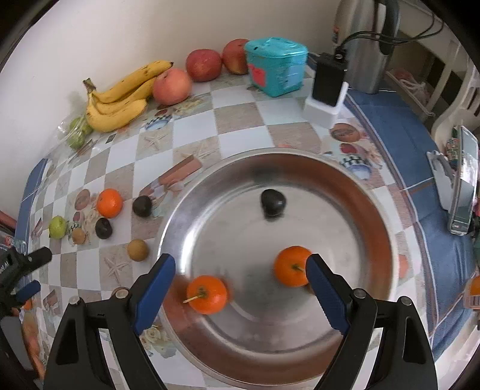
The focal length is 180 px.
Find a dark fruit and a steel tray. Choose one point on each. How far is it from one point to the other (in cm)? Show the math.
Dark fruit: at (272, 202), depth ≈ 17.5 cm
Steel tray: at (354, 192), depth ≈ 16.1 cm
Gap across the image ≈ 8.6 cm
Depth gap = 17.5 - 16.1 = 1.4 cm
Total distance = √(gap across the image² + depth gap²) = √(8.6² + 1.4²) = 8.7 cm
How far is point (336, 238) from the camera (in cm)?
17.0
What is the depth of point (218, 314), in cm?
15.9
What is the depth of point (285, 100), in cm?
25.4
